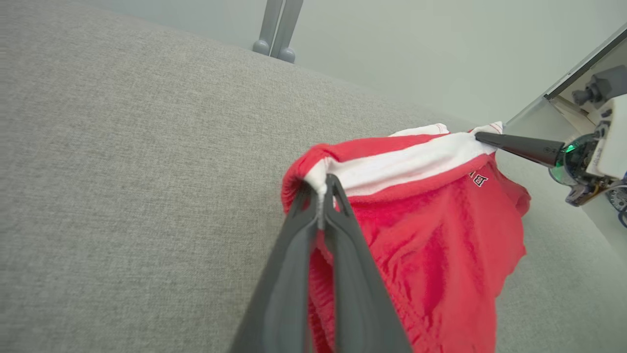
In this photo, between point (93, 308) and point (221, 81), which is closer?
point (93, 308)

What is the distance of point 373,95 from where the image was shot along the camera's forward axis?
0.35 metres

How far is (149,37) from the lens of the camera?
0.762 ft

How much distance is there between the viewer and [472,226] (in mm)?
210

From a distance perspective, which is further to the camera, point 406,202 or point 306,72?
point 306,72

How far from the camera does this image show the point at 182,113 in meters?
0.18

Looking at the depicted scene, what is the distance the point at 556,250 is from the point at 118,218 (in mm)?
441

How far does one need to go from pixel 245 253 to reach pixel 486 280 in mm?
187

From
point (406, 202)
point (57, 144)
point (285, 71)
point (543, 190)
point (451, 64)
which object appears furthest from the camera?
point (451, 64)

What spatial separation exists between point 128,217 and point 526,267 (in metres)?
0.35

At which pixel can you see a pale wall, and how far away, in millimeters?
[416,49], 662 millimeters

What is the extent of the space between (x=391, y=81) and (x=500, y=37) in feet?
1.07

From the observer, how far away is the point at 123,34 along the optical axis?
22.1 centimetres

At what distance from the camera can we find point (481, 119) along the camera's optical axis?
0.95 metres

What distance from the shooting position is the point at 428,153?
21.1 cm

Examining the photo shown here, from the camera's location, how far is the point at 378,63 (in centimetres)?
67.9

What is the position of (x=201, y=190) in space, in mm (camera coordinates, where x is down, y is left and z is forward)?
(15, 72, 153)

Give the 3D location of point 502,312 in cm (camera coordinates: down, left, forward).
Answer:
(11.9, -15.6, 18.8)
